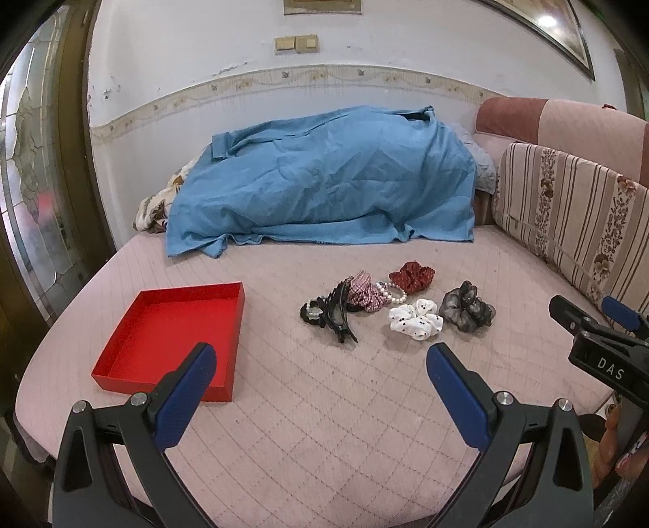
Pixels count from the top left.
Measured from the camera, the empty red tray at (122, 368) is 11 inches away.
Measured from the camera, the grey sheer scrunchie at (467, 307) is 14 inches away.
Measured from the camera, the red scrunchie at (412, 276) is 18 inches away.
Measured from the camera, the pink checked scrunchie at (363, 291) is 17 inches away.
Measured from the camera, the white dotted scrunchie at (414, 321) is 13 inches away.
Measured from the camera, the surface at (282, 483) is 7 inches away.
